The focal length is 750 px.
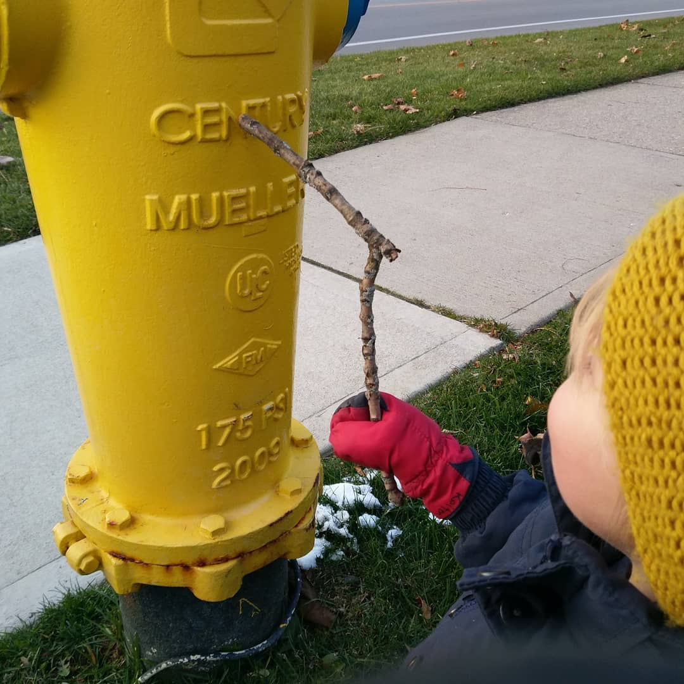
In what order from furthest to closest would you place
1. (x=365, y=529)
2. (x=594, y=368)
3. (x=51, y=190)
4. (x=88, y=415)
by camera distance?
(x=365, y=529), (x=88, y=415), (x=51, y=190), (x=594, y=368)

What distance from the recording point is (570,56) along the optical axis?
7855 millimetres

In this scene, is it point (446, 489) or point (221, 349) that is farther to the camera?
point (446, 489)

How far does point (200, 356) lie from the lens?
129 cm

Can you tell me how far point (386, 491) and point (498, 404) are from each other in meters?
0.56

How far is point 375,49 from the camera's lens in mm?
9906

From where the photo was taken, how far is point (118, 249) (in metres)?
1.19

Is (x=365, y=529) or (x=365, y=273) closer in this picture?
(x=365, y=273)

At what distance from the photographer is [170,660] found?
1.67 metres

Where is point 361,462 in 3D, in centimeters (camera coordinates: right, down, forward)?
(4, 23, 147)

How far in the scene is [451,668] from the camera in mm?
534

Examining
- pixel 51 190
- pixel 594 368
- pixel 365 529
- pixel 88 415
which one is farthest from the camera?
pixel 365 529

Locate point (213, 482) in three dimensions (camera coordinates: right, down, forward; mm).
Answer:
(-243, 267, 1421)

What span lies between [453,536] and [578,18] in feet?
43.4

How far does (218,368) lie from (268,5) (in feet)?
1.94

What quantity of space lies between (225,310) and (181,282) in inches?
3.6

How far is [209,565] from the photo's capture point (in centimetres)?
144

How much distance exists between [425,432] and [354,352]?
4.77 ft

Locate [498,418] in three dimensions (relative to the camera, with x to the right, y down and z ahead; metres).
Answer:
(0.54, 0.26, 2.57)

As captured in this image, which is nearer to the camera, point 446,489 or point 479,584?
point 479,584

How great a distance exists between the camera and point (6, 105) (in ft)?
3.67

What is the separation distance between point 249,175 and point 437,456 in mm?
699

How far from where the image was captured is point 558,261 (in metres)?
3.60
